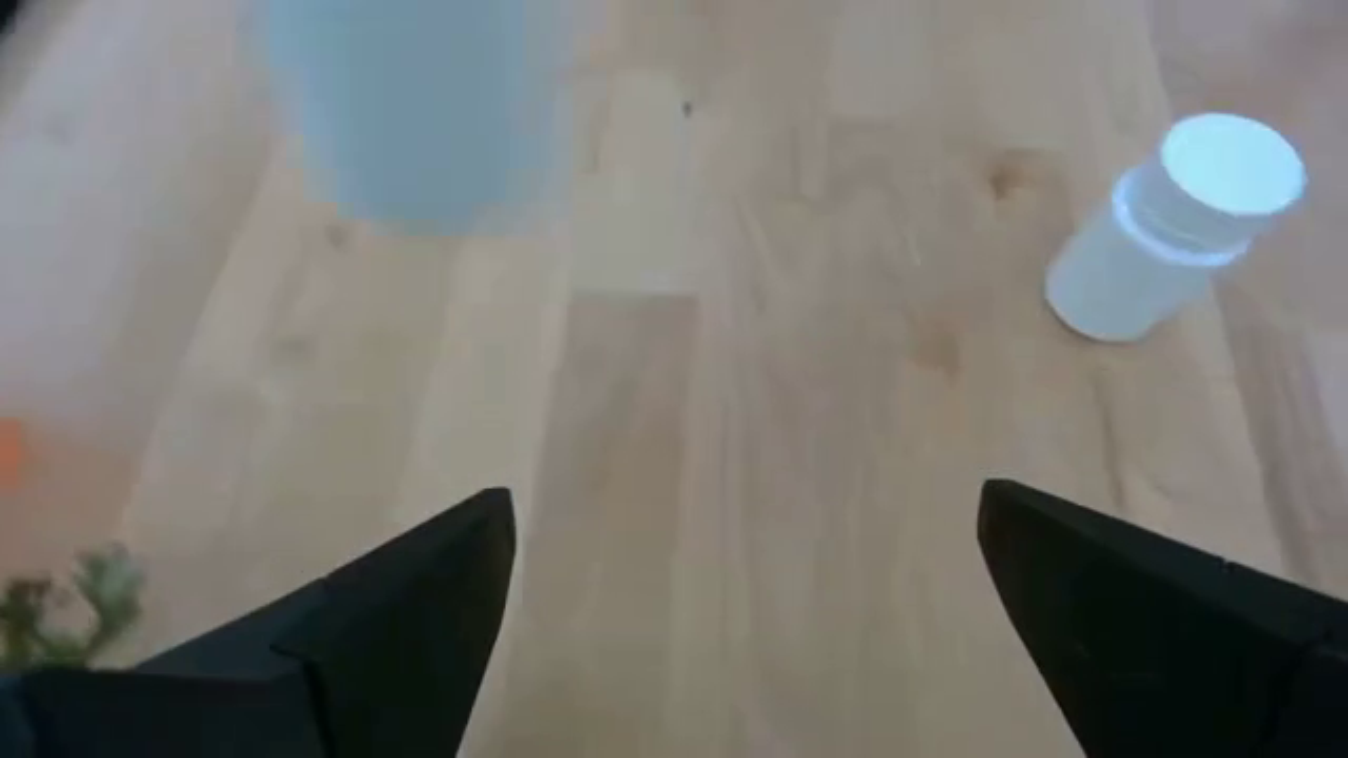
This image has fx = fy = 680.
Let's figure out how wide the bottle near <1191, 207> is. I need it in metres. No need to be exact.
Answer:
0.04m
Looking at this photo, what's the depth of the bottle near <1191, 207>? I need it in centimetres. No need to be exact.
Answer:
18cm
